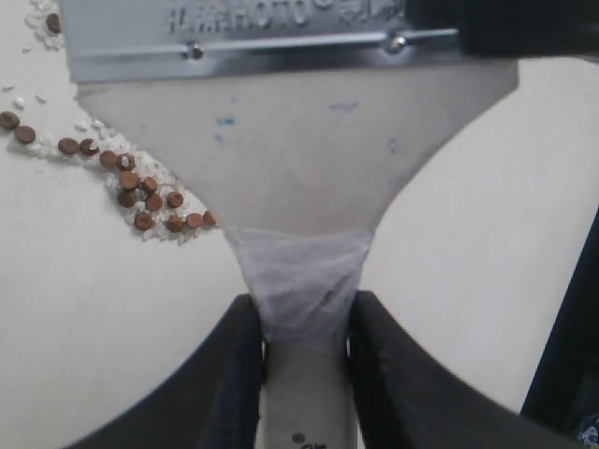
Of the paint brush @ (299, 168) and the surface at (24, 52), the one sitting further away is the surface at (24, 52).
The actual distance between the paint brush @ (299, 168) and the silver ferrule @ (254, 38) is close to 2.7 cm.
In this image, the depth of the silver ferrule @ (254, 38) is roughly 8.9 cm.
